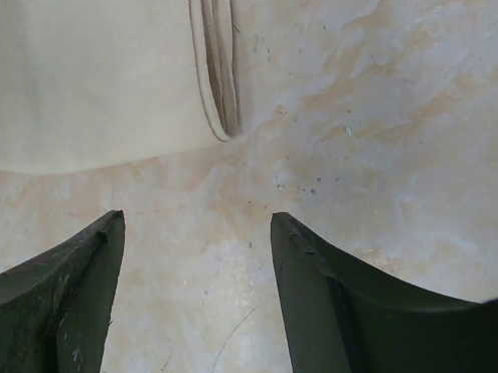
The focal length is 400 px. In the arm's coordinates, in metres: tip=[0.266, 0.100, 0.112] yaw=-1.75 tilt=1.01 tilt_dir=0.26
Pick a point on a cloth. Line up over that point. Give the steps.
Cloth: pixel (102, 24)
Where the gripper would land: (296, 197)
Error right in the picture ~ -0.151 m
Error up in the picture ~ 0.126 m
Picture right, in the arm's axes = (cos(yaw), sin(yaw)) = (cos(-1.75), sin(-1.75)) = (-0.178, -0.984)
Picture up, in the arm's axes = (-sin(yaw), cos(yaw)) = (0.984, -0.178)
Move = error right * picture right + error up * picture up = -0.151 * (-0.178, -0.984) + 0.126 * (0.984, -0.178) = (0.151, 0.126) m
Goal = tip + move = (0.266, 0.100) + (0.151, 0.126) = (0.417, 0.226) m
Distance to move = sqrt(0.151**2 + 0.126**2) = 0.197 m
Lined up to begin with (within 0.02 m)? 0.197 >= 0.02, so no
